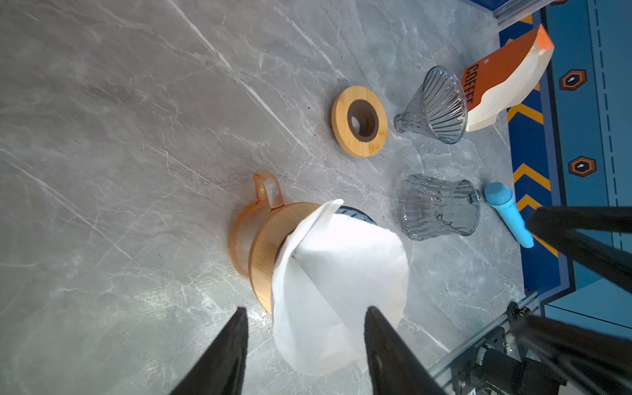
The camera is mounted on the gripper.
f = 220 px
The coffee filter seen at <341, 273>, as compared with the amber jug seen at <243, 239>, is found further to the right in the image.
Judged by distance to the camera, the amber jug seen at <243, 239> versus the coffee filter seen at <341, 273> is farther.
